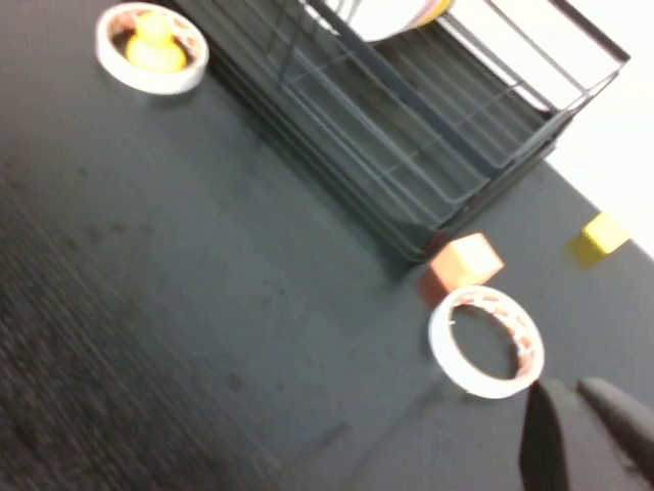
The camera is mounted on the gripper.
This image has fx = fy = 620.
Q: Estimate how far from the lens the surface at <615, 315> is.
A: approximately 599 mm
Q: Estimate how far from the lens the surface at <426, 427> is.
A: approximately 457 mm
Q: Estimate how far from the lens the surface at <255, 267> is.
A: approximately 481 mm
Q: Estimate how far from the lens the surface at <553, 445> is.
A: approximately 99 mm
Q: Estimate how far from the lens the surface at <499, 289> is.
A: approximately 565 mm
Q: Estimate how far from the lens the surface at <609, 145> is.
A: approximately 675 mm
